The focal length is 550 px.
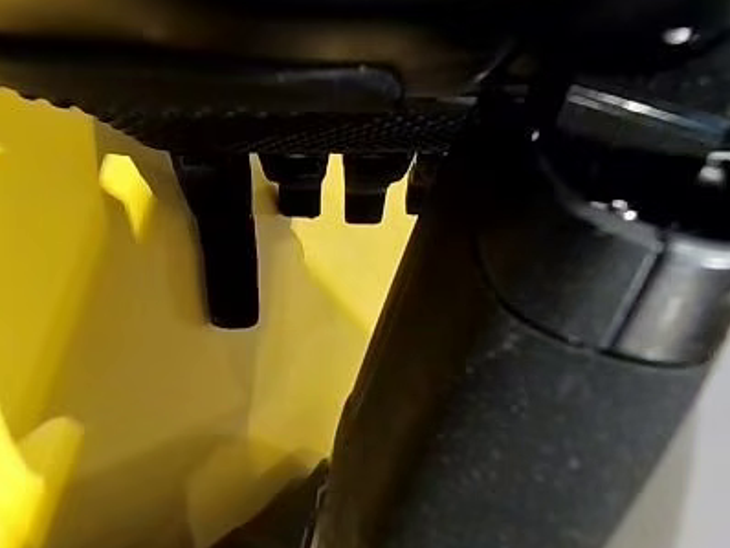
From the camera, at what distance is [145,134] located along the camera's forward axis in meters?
0.079

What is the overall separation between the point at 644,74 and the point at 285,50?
3.4 centimetres

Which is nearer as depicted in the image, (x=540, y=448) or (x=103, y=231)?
(x=540, y=448)

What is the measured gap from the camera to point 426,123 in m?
0.071

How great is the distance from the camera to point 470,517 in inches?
2.54

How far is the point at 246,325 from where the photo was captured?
161 millimetres

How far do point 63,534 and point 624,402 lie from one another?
0.117 meters

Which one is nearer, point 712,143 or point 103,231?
point 712,143

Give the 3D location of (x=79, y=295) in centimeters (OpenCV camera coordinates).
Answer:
(-5.8, 0.4, 11.0)

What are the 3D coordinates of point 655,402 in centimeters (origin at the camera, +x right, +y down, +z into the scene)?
(2.8, 1.3, 5.6)

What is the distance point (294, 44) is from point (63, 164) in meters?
0.071

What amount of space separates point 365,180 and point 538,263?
94 millimetres

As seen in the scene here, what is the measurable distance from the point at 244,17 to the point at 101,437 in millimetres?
107

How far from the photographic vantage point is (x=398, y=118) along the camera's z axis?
6.8cm

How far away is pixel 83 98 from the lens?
5.9 cm

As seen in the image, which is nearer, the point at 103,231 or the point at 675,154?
the point at 675,154

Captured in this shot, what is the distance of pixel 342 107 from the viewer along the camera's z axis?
0.059 meters

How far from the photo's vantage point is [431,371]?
6.1cm

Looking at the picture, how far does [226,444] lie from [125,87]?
13.5 centimetres

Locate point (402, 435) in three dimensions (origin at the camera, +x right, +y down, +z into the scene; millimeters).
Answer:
(4, 19, 65)

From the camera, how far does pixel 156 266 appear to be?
0.130m
